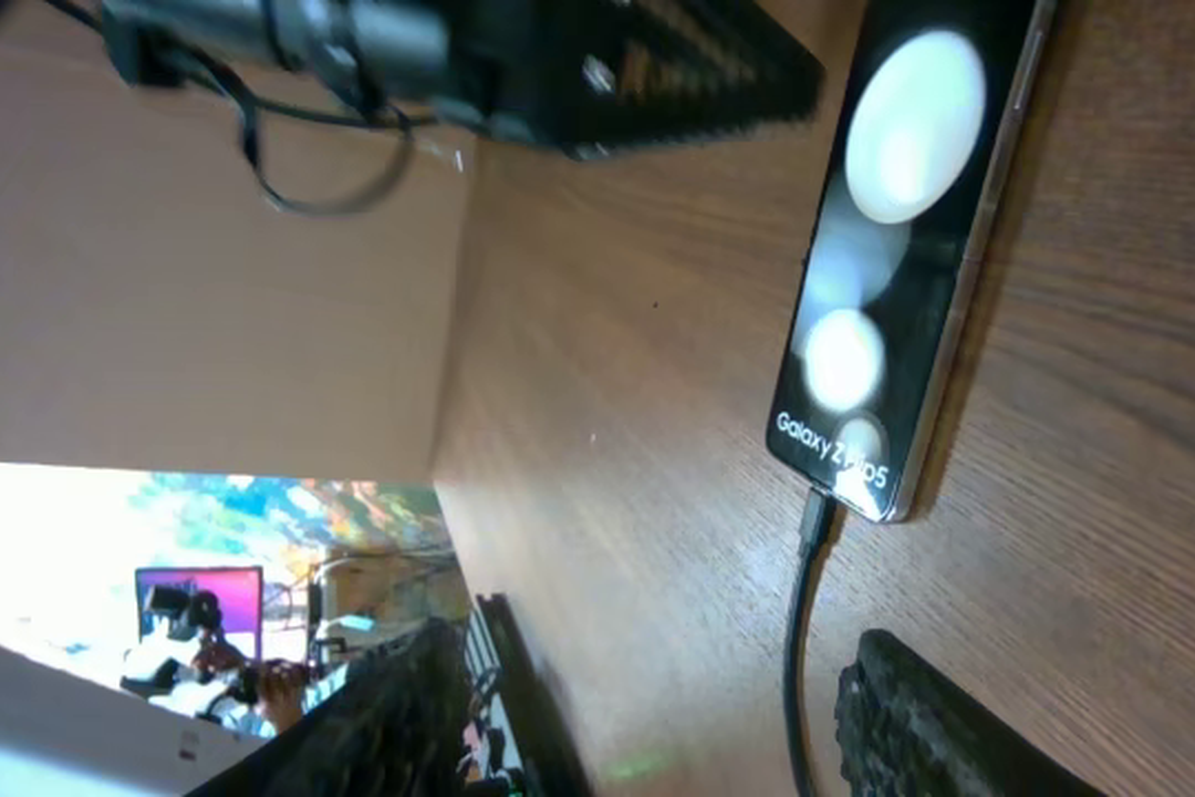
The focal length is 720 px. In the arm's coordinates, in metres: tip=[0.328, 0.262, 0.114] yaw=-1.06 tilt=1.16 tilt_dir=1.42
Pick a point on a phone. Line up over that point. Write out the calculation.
Phone: pixel (946, 52)
Spot straight below the gripper: (1168, 607)
Gap right in the image: about -0.039 m
Gap up in the image: about 0.154 m
Image right, in the arm's axes = (cos(yaw), sin(yaw)) = (cos(-1.06), sin(-1.06)) = (0.489, -0.872)
Image up, in the arm's axes = (-sin(yaw), cos(yaw)) = (0.872, 0.489)
Move = gap right * image right + gap up * image up = -0.039 * (0.489, -0.872) + 0.154 * (0.872, 0.489) = (0.115, 0.109) m
Goal = tip + move = (0.328, 0.262) + (0.115, 0.109) = (0.443, 0.371) m
Distance to move = sqrt(0.115^2 + 0.109^2) = 0.158 m
Lined up before moving (within 0.02 m)? 0.158 >= 0.02, so no
